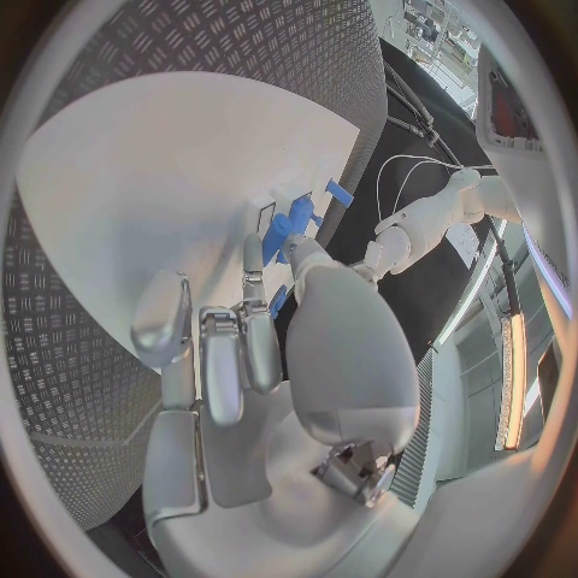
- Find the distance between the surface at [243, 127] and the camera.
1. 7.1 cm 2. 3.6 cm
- 1
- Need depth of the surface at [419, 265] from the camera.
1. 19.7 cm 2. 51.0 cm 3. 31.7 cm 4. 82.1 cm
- 4
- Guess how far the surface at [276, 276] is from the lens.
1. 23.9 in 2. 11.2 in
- 2
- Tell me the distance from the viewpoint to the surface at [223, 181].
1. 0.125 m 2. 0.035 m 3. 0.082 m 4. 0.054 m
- 3
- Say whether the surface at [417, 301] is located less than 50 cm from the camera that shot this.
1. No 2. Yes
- 1
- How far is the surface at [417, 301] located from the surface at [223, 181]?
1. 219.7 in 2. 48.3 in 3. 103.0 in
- 2
